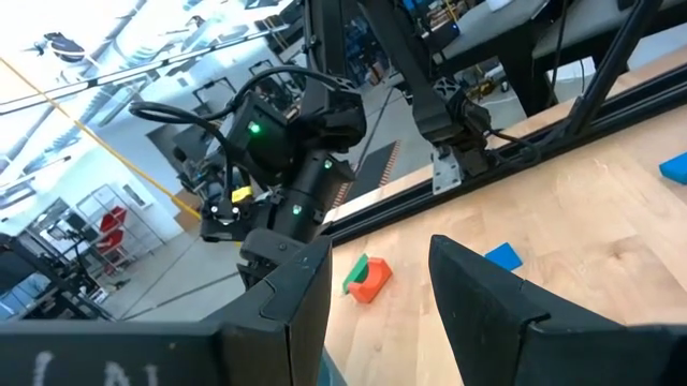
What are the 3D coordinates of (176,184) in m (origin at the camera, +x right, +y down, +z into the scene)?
(-2.682, -0.182, 5.476)

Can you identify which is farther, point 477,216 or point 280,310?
point 477,216

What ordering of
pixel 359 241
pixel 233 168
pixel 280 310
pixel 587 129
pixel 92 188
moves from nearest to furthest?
pixel 280 310, pixel 233 168, pixel 587 129, pixel 359 241, pixel 92 188

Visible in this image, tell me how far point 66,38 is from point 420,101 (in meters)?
5.85

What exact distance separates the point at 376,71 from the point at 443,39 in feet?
15.53

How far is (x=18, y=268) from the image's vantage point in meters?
2.04

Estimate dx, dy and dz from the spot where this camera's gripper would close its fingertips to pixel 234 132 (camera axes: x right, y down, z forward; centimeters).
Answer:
(-10.9, -7.6, 19.9)

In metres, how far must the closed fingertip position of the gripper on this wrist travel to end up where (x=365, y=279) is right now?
0.42

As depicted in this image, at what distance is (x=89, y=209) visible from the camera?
5.17 m

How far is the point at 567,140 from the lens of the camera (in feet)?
1.62

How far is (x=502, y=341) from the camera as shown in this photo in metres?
0.07

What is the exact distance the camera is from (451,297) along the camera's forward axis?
0.09m

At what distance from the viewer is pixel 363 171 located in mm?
3562

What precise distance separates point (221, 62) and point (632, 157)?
584.6 centimetres

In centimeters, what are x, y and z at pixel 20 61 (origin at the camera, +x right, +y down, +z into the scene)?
(-416.0, -172.6, 441.2)

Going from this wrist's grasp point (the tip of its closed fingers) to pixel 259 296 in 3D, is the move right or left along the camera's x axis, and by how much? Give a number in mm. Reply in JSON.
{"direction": "left", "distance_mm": 27}

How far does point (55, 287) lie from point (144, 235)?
3550 millimetres

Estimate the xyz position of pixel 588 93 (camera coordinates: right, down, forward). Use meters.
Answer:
(0.327, -0.138, 0.464)

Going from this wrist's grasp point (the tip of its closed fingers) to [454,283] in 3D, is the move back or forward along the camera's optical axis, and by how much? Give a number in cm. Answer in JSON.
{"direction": "back", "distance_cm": 2.4}

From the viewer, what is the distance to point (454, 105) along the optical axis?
1.664ft

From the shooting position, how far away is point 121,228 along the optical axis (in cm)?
536.7

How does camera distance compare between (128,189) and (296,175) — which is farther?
(128,189)

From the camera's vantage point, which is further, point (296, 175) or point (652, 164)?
point (652, 164)

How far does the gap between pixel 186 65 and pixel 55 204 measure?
9.029 feet

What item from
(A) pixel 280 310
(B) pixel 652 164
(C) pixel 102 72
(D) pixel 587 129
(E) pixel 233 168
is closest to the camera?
(A) pixel 280 310

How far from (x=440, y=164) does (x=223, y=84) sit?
5.43 meters

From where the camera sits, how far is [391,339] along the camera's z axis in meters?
0.41
